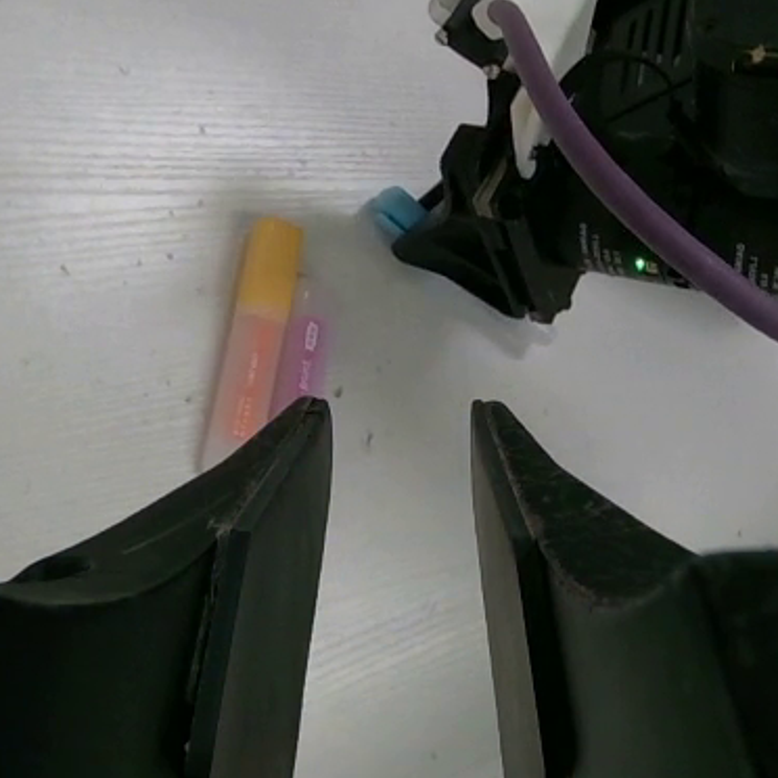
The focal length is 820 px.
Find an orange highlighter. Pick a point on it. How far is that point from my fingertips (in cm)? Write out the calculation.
Where the fingertips would meet: pixel (398, 415), depth ~ 14.9 cm
Orange highlighter: pixel (268, 272), depth ~ 36.1 cm
Forward = object depth - fingertip depth = 36.1 - 14.9 = 21.2 cm
Right of the fingertips ~ -6.5 cm
Down from the fingertips ~ -3.9 cm
Total distance = sqrt(forward**2 + right**2 + down**2) = sqrt(21.2**2 + (-6.5)**2 + (-3.9)**2) = 22.5 cm
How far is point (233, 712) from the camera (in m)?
0.080
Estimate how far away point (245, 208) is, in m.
0.376
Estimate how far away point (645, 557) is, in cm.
7.6
